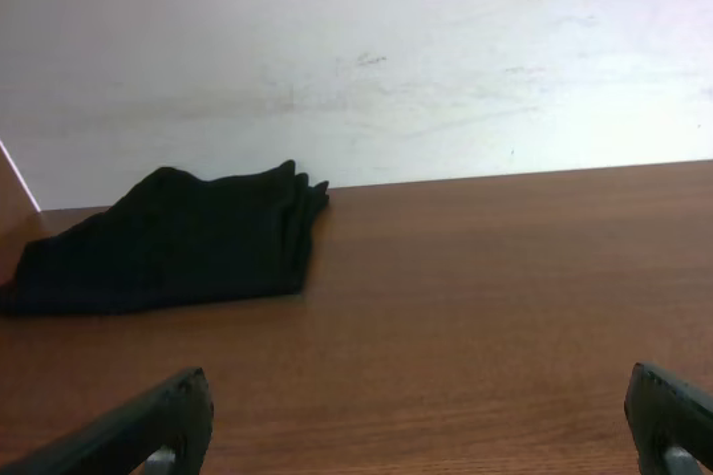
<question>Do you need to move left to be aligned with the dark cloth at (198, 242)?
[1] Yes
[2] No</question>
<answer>[1] Yes</answer>
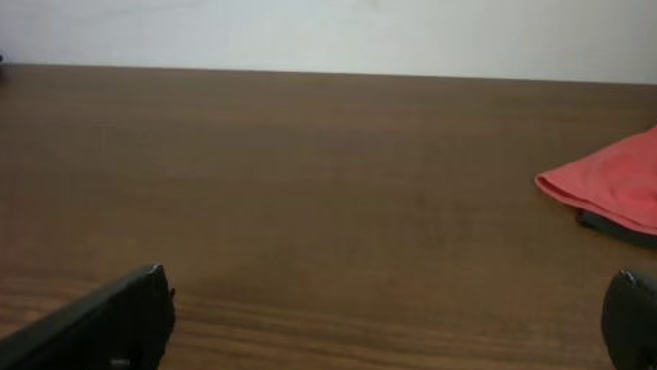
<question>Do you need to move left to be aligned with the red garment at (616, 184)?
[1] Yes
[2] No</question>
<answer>[2] No</answer>
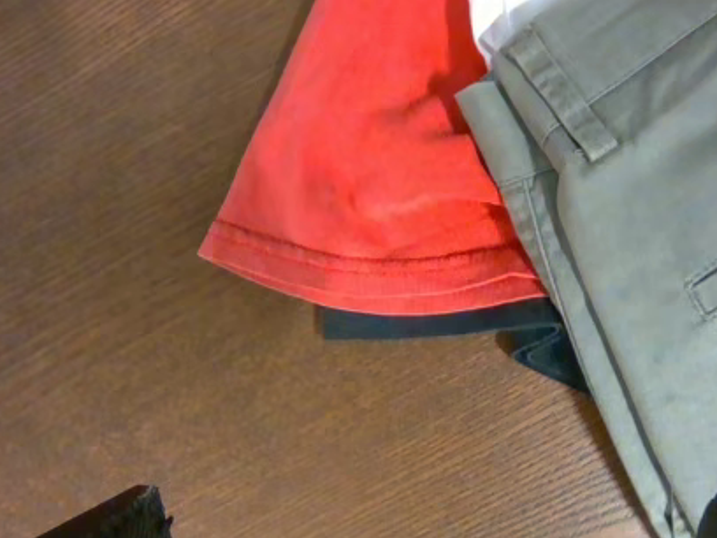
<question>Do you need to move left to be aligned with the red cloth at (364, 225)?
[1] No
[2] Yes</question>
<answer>[2] Yes</answer>
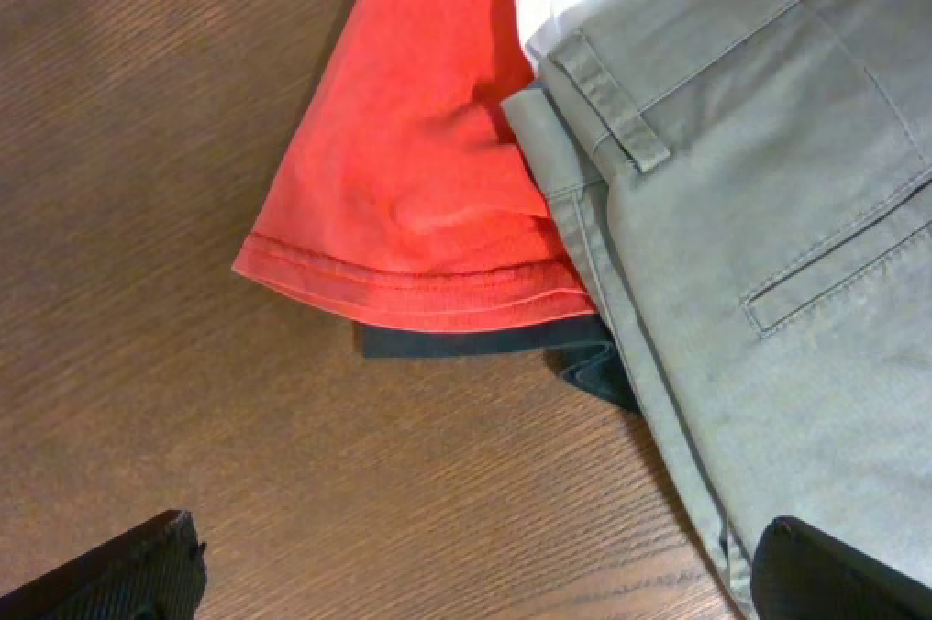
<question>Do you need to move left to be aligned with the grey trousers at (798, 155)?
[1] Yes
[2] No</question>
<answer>[2] No</answer>
